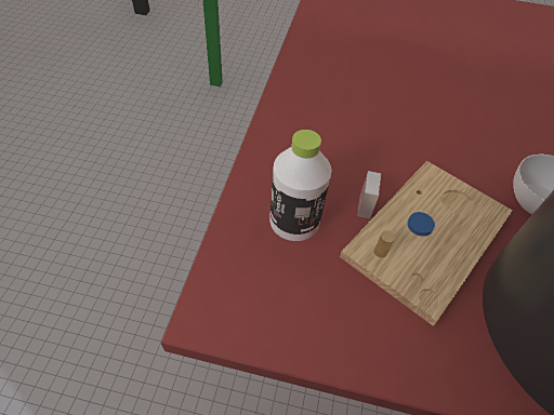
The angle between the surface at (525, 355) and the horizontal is 88°.
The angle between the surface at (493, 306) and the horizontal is 88°.
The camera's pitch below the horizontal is 52°.
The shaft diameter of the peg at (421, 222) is 33mm.
